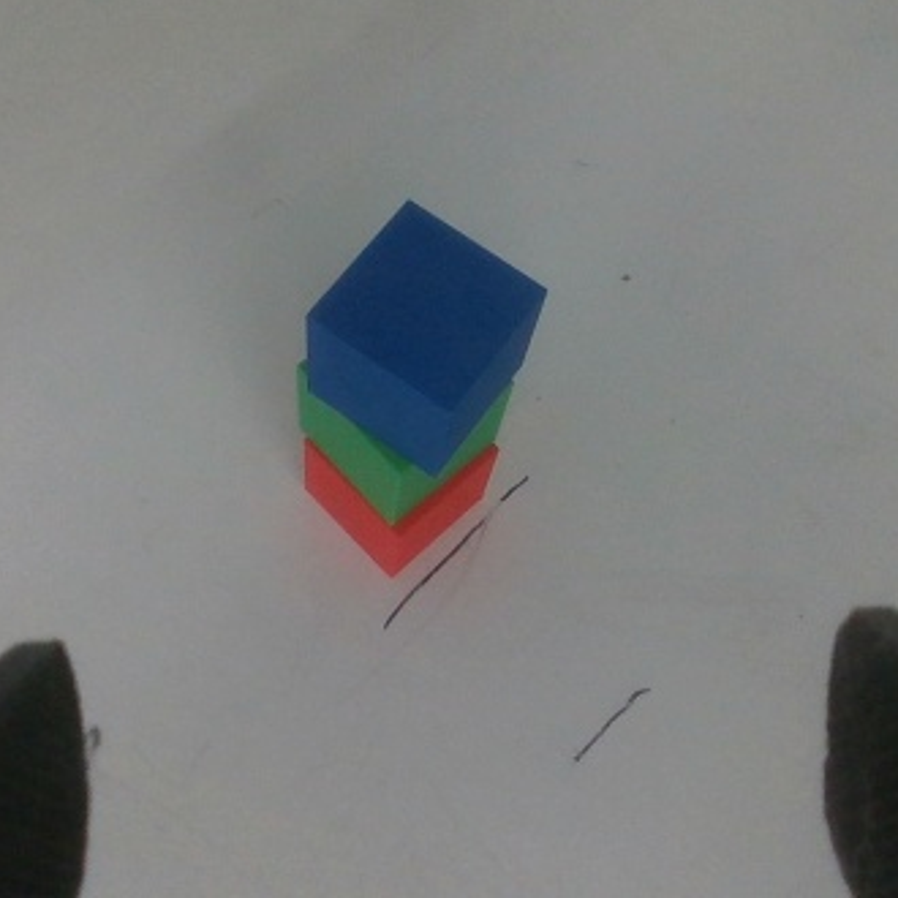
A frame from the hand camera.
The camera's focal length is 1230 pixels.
teleop check: sideways distance from claw to the blue cube?
left: 2mm

Camera distance of the blue cube?
349mm

